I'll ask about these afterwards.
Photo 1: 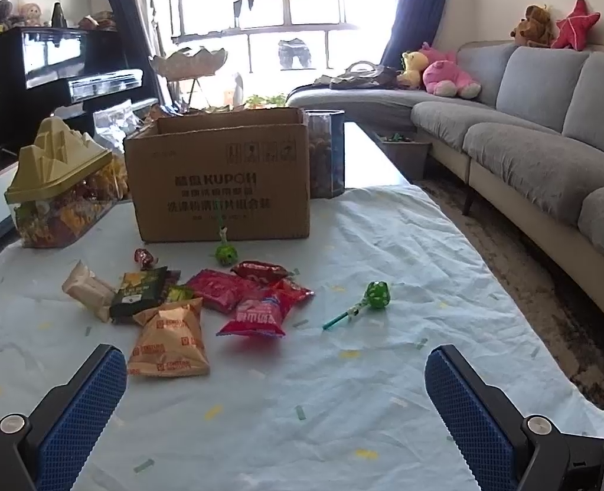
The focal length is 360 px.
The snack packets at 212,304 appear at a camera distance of 34.3 cm.
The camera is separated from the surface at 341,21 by 362.3 cm.
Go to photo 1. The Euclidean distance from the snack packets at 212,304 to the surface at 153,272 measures 8.7 cm.
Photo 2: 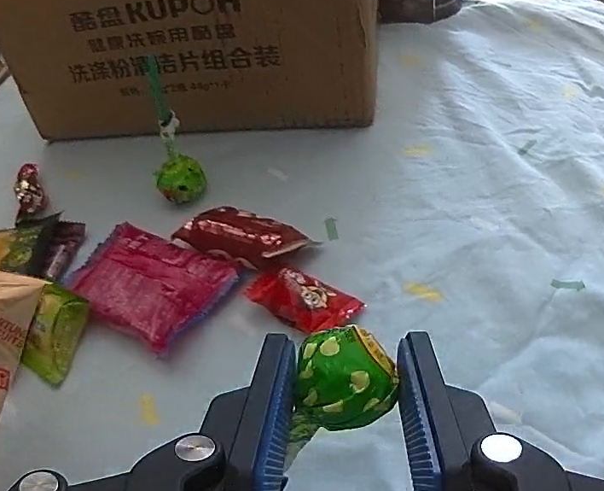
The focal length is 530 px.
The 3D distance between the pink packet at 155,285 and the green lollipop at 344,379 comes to 13.7 cm.
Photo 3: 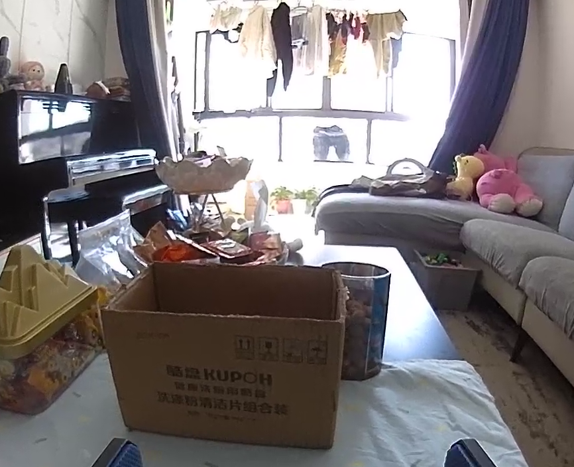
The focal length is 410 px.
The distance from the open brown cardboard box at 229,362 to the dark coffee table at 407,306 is 50.9 cm.
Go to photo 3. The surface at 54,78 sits 223.7 cm from the camera.
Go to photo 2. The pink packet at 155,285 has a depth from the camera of 22.1 cm.
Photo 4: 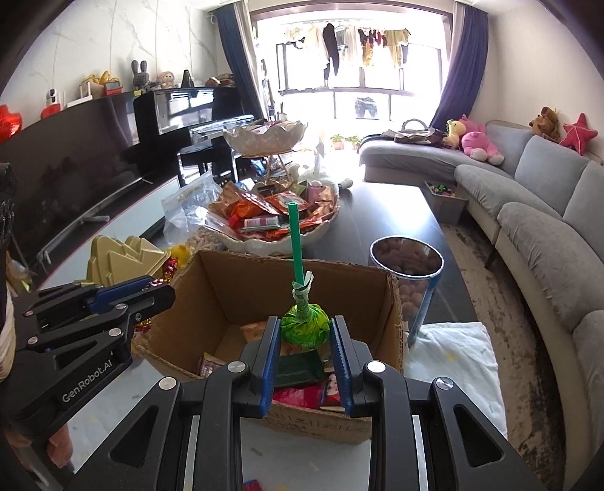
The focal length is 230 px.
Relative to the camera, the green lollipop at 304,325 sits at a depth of 11.0 cm.
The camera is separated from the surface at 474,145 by 147.2 cm.
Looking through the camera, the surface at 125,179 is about 128.9 cm away.
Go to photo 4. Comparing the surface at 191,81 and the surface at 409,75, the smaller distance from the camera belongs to the surface at 191,81.
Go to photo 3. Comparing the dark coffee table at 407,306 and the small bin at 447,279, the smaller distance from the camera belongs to the dark coffee table.
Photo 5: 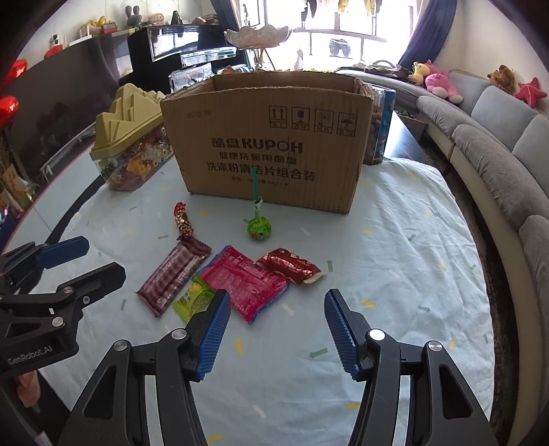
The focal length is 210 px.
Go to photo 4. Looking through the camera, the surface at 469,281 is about 94.4 cm away.
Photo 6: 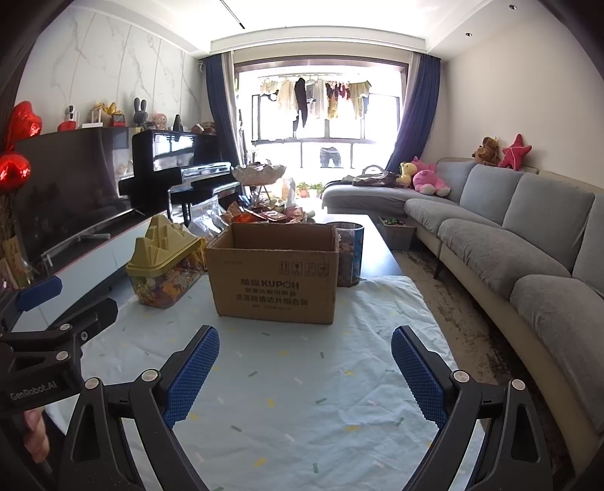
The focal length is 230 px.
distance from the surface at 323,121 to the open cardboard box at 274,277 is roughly 424.1 cm
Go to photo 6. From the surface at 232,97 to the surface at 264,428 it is 321.4 cm.
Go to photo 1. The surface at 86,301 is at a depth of 31.9 cm.
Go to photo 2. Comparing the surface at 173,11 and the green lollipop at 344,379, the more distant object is the surface at 173,11.
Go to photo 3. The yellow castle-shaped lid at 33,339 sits 40.6 cm from the camera.
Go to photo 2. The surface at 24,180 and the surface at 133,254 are 10.9 cm apart.
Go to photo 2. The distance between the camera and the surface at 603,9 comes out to 37.3 cm.
